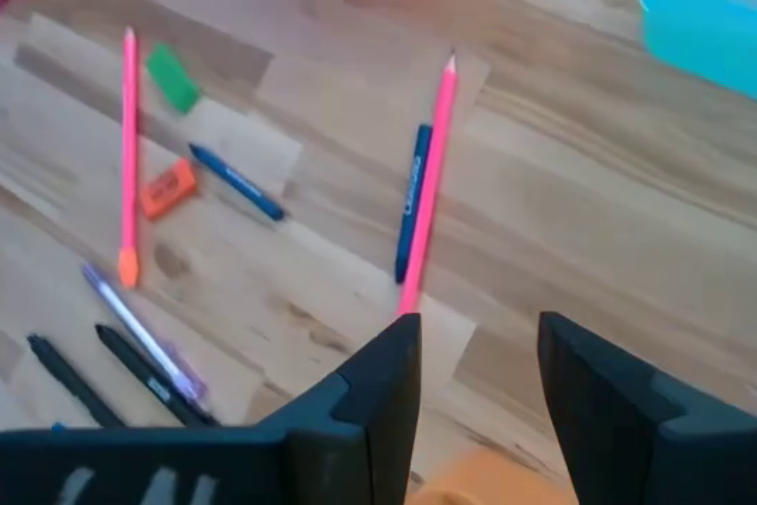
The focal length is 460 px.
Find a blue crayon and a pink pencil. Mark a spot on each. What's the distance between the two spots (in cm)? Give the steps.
Blue crayon: pixel (425, 132), depth ≈ 25.6 cm
Pink pencil: pixel (129, 264), depth ≈ 30.8 cm
Gap in the image plane ≈ 21.6 cm
Depth gap = 30.8 − 25.6 = 5.2 cm
Total distance = √(gap in the image plane² + depth gap²) = √(21.6² + 5.2²) = 22.2 cm
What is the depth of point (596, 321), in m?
0.227
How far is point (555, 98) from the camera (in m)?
0.240
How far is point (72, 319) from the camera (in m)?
0.327
